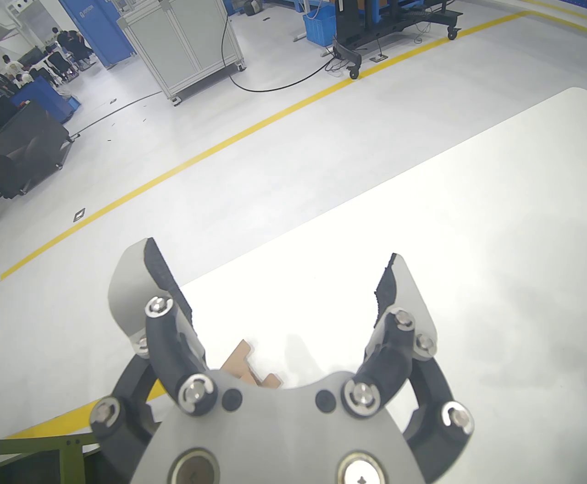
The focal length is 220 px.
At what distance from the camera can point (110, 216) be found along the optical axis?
1.71m

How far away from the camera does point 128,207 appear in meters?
1.69

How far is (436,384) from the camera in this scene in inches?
2.83

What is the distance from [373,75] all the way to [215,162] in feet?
4.71

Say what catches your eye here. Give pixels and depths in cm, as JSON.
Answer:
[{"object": "carton", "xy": [246, 364], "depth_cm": 29.8}]

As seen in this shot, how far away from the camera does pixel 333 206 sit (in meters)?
1.16

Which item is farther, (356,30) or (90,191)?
(90,191)

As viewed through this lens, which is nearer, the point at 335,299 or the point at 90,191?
the point at 335,299

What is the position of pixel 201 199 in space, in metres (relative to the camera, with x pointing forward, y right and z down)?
(1.492, -0.542, -0.323)

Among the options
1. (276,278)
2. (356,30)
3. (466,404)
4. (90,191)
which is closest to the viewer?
(466,404)

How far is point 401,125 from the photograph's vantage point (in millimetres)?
1326

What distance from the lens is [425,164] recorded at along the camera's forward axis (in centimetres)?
39.1

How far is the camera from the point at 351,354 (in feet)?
0.93

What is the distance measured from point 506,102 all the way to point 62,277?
3167 mm

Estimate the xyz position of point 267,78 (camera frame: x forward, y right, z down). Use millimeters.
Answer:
(2176, -131, -1713)

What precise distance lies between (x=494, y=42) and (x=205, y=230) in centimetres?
266.8

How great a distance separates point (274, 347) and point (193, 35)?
10.413 feet

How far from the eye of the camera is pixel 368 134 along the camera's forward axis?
4.471 ft
